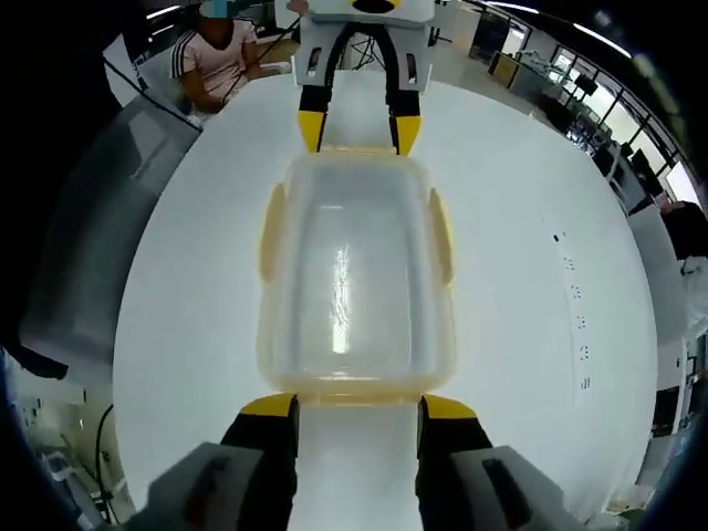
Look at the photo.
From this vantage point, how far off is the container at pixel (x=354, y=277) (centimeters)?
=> ~20.3 cm
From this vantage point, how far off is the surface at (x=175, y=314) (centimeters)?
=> ~18.2 cm
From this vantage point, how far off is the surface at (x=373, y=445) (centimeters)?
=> ~15.5 cm
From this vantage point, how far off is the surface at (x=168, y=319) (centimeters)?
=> ~18.0 cm
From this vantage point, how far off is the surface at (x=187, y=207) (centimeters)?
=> ~22.9 cm
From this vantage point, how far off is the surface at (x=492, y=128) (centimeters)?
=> ~33.2 cm
